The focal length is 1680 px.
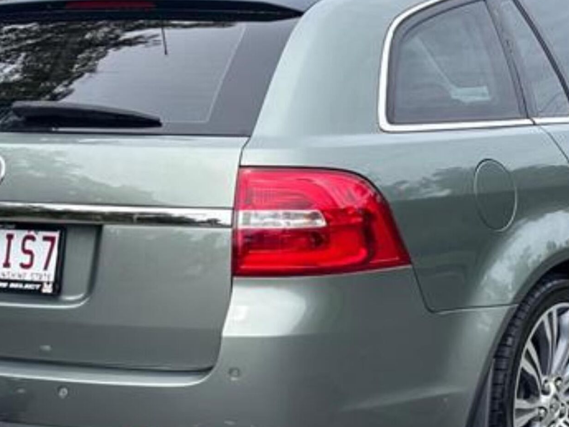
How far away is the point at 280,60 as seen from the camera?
4.31 metres

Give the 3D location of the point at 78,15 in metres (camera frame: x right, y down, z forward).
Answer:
(-0.58, -0.56, 4.80)

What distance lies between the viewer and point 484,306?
4.41m

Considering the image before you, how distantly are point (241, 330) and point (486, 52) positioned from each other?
1.32 metres

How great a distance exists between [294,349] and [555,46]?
163 centimetres

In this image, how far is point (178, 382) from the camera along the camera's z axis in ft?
13.5

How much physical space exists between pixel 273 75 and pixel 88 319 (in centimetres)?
77

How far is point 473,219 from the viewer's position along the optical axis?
4424 millimetres

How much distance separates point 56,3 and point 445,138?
122cm

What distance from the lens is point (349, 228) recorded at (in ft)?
13.4

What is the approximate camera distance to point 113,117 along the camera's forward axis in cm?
436

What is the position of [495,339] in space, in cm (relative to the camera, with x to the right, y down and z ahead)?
(56, 34, 444)

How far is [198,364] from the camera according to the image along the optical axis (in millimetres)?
4101

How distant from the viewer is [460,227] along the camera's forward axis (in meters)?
4.37

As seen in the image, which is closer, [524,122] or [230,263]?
[230,263]

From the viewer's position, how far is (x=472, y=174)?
446 centimetres

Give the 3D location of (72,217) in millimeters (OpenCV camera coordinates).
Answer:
(-526, 10, 4226)

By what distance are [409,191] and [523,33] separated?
1.04 meters

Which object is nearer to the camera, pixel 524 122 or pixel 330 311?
pixel 330 311

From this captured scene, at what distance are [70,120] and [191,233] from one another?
21.3 inches
